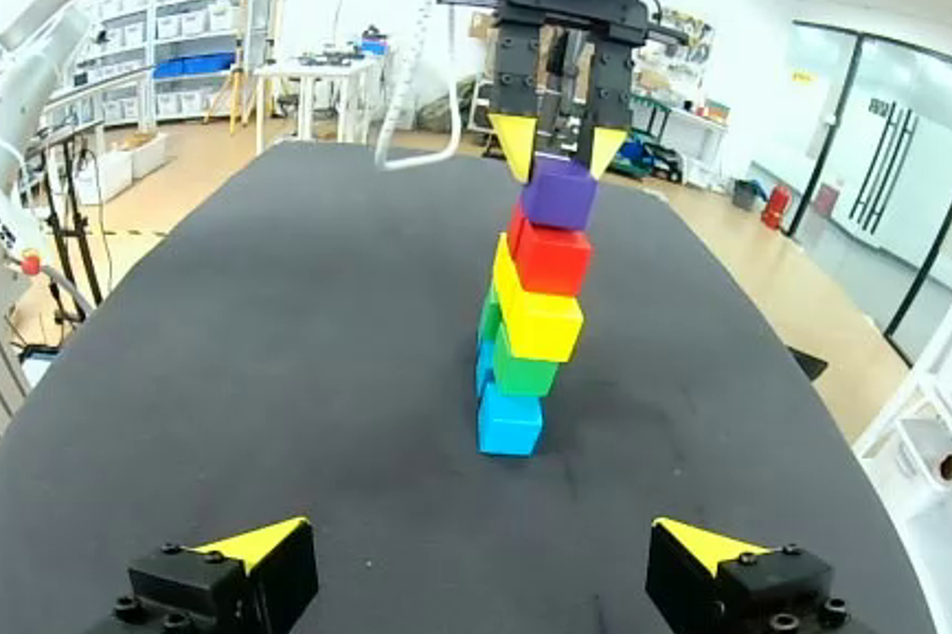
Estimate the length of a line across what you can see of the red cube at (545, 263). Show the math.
Real size ≈ 3.4 cm
Endpoints: (538, 293), (554, 229)
Size in the image = √((554 − 538)² + (293 − 229)²) = 66 px
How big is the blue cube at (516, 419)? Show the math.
Real size ≈ 3.5 cm
Endpoints: (479, 415), (542, 423)
Size in the image = √((542 − 479)² + (423 − 415)²) = 64 px
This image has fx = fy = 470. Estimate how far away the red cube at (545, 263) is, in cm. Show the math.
Distance from the camera = focal length × real size / size in the image = 470 × 3.4 / 66 = 24.2 cm
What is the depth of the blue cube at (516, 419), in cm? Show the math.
Distance from the camera = focal length × real size / size in the image = 470 × 3.5 / 64 = 25.7 cm
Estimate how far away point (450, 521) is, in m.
0.229
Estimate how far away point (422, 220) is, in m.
0.491
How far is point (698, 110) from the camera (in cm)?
386.3
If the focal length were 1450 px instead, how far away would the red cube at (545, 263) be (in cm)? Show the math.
Distance from the camera = focal length × real size / size in the image = 1450 × 3.4 / 66 = 74.7 cm
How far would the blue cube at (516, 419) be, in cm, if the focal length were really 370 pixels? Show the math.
Distance from the camera = focal length × real size / size in the image = 370 × 3.5 / 64 = 20.2 cm
